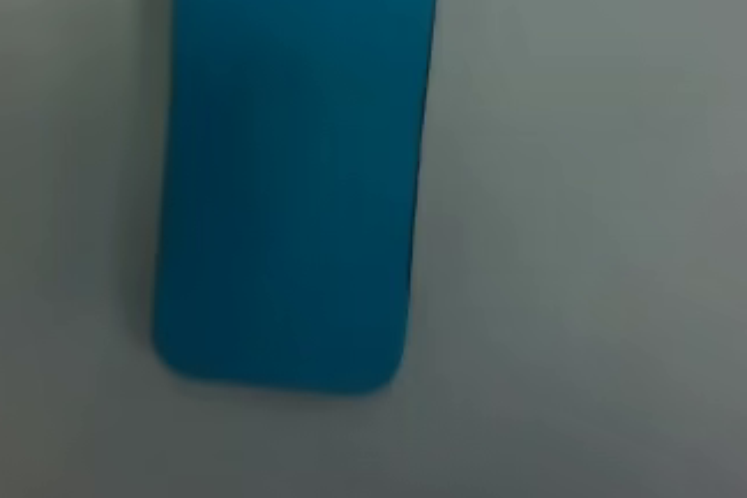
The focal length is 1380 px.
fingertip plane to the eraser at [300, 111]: 5 inches
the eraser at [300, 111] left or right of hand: Left
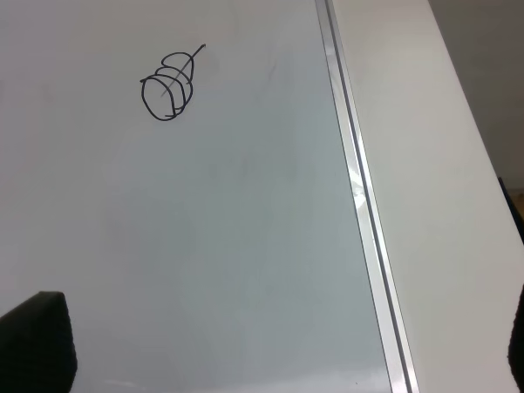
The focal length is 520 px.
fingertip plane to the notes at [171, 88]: 15 inches
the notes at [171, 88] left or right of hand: Left
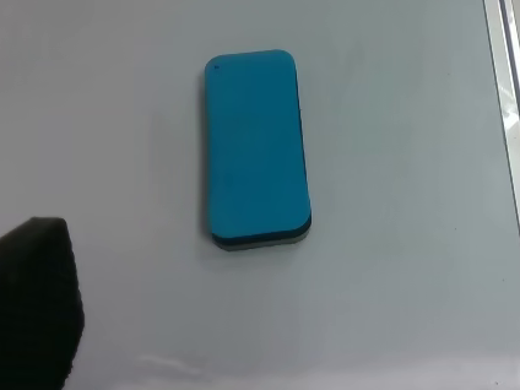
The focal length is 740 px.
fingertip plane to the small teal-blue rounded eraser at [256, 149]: 10 inches
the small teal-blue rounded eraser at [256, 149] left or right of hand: Left
